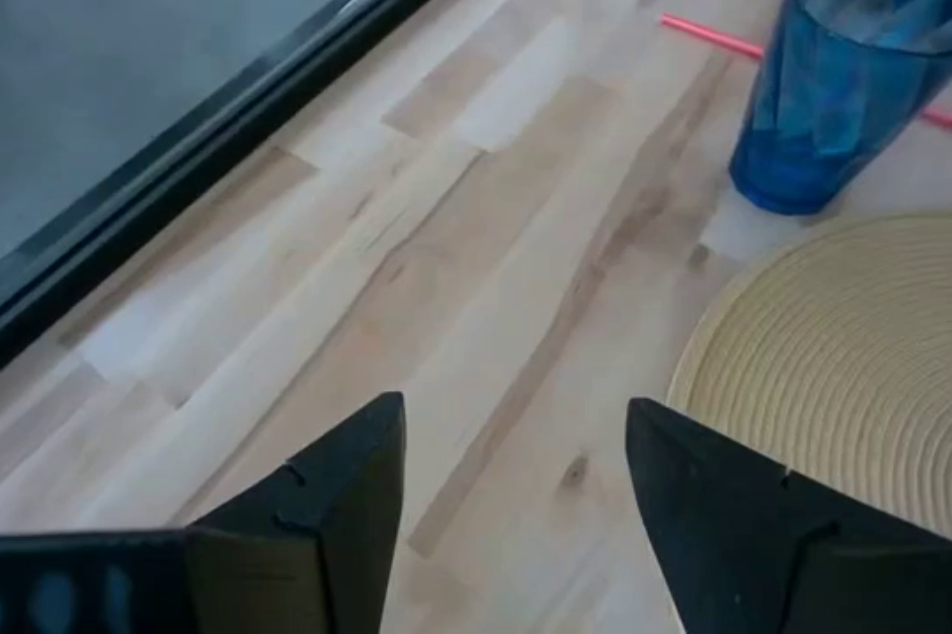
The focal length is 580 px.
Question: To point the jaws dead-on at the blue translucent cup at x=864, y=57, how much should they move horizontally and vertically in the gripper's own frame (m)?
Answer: It's 0.159 m to the right and 0.079 m up.

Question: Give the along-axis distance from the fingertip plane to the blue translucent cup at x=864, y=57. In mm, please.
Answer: 172 mm forward.

